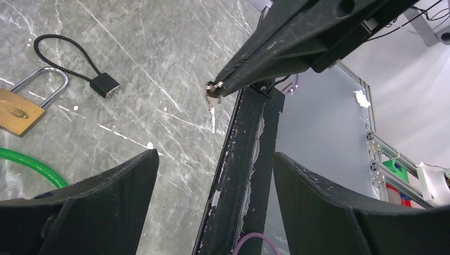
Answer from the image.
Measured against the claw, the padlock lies left.
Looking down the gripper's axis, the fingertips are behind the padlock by 121 mm.
